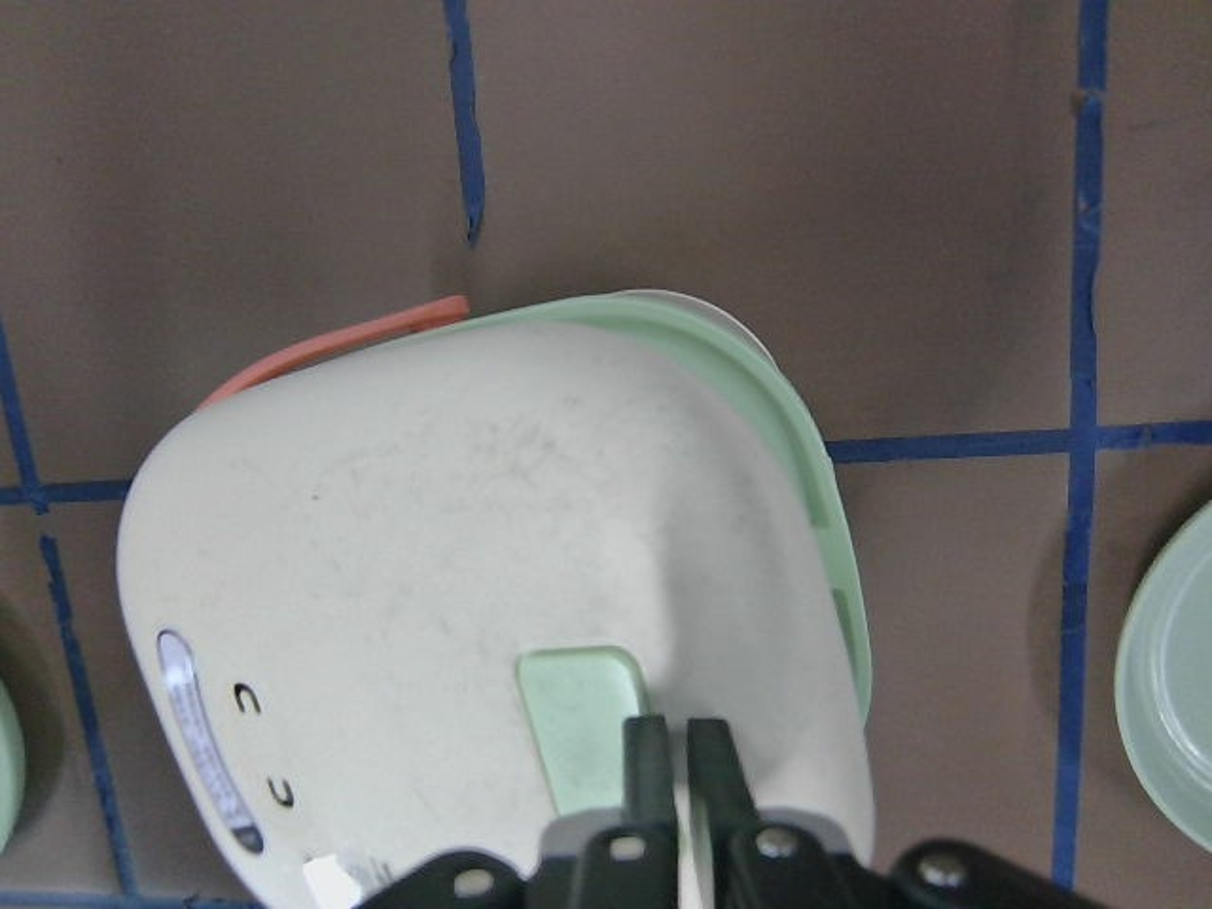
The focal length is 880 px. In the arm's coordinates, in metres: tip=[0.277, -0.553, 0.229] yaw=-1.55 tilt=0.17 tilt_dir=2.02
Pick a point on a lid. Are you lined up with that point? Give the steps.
Lid: pixel (1163, 671)
Spot straight below the gripper: (719, 501)
Error right in the image ≈ 0.185 m
Error up in the image ≈ -0.069 m
Image right, in the arm's axes = (cos(yaw), sin(yaw)) = (cos(-1.55), sin(-1.55)) = (0.021, -1.000)
Image up, in the arm's axes = (-sin(yaw), cos(yaw)) = (1.000, 0.021)
Move = error right * image right + error up * image up = 0.185 * (0.021, -1.000) + (-0.069) * (1.000, 0.021) = (-0.065, -0.186) m
Goal = tip + move = (0.277, -0.553) + (-0.065, -0.186) = (0.212, -0.739) m
Length of the move = sqrt((-0.065)^2 + (-0.186)^2) = 0.197 m
Lined up (within 0.02 m)? 0.197 >= 0.02, so no
